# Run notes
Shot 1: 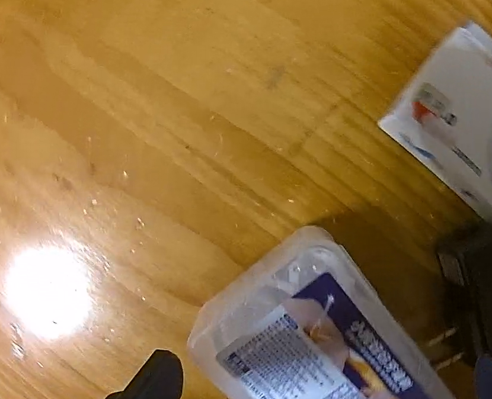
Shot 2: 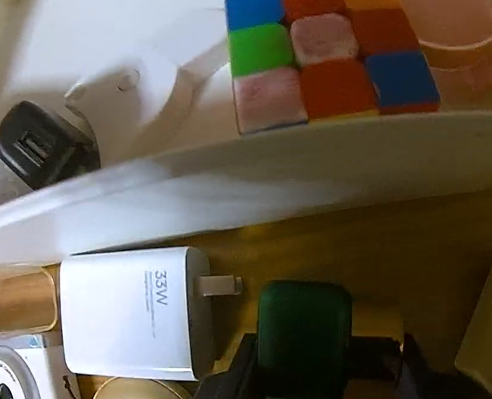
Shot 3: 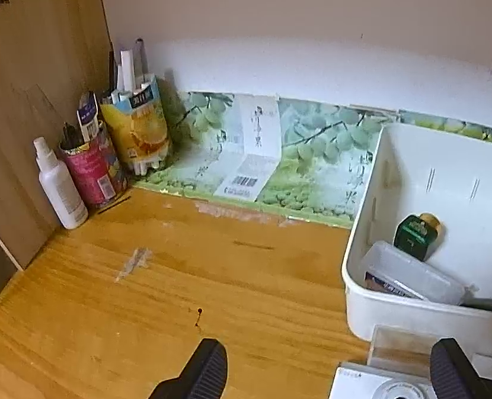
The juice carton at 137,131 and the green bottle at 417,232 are 37 cm apart.
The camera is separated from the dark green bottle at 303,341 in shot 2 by 9 cm.
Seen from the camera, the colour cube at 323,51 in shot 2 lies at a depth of 9 cm.
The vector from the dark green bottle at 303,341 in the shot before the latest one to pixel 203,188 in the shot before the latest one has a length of 5 cm.
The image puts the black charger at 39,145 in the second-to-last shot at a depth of 11 cm.
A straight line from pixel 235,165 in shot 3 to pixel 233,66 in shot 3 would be 14 cm long.
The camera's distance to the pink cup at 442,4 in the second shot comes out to 11 cm.
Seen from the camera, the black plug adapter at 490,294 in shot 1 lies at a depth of 11 cm.
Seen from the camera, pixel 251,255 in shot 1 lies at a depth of 14 cm.
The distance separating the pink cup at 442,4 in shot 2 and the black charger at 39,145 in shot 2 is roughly 15 cm.
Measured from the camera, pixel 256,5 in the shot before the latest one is 10 cm away.
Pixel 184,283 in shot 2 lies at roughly 11 cm from the camera.
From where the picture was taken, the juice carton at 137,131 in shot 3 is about 48 cm away.
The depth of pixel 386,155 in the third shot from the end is 13 cm.
